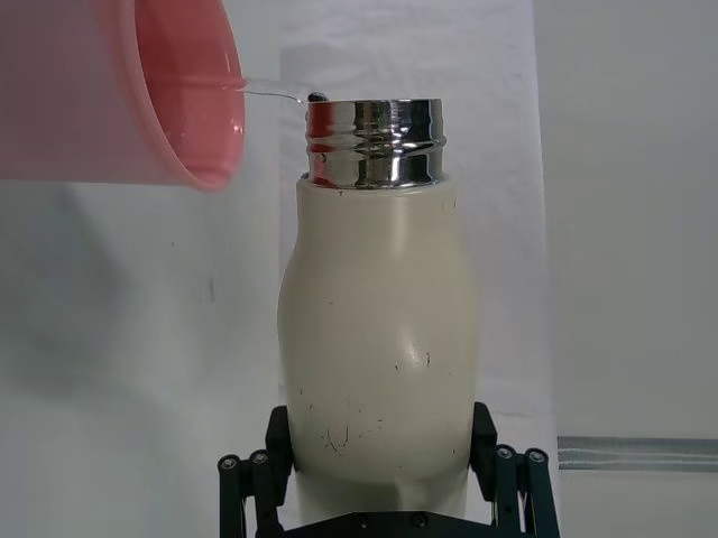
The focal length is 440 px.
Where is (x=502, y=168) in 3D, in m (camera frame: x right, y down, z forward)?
(0.168, -0.130, 0.533)

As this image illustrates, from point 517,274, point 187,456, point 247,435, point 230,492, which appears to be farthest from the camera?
point 517,274

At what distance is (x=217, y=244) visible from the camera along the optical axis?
12.85 inches

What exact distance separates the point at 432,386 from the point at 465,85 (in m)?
0.507

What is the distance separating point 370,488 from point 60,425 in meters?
0.129

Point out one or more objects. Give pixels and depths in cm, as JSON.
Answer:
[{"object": "thermos", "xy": [376, 359], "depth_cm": 12.6}]

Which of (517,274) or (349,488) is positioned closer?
(349,488)

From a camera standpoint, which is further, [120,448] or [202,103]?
[120,448]

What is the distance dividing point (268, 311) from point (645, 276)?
0.640 m

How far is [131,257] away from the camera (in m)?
0.225

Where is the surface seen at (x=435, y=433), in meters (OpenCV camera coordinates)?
(0.023, 0.049, 0.138)

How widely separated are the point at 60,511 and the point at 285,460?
102 mm

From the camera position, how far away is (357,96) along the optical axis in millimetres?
558

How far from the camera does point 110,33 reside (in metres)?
0.093

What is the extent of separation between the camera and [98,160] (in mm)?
117

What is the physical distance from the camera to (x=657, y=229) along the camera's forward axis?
73.6 cm

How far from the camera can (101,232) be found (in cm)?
20.3

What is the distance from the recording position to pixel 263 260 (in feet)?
1.402
